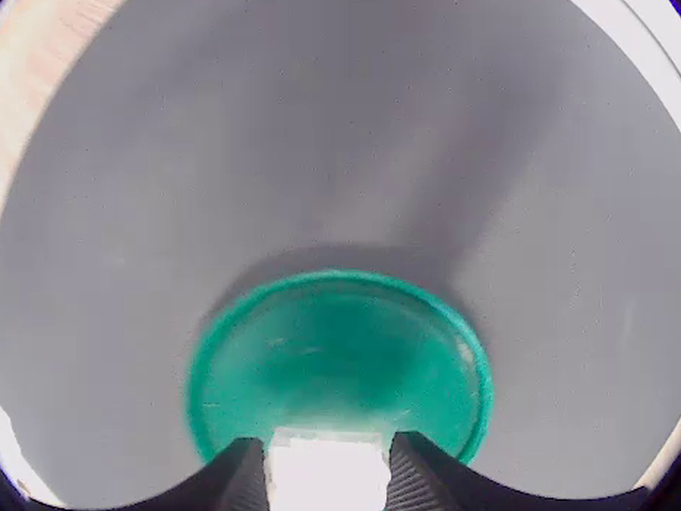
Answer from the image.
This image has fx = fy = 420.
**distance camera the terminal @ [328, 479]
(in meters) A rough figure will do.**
0.10 m

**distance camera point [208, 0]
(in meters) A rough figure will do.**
0.11 m

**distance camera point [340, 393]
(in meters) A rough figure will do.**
0.10 m

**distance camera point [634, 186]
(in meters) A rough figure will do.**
0.11 m

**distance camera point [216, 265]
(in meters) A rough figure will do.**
0.11 m

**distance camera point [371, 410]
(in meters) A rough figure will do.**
0.10 m

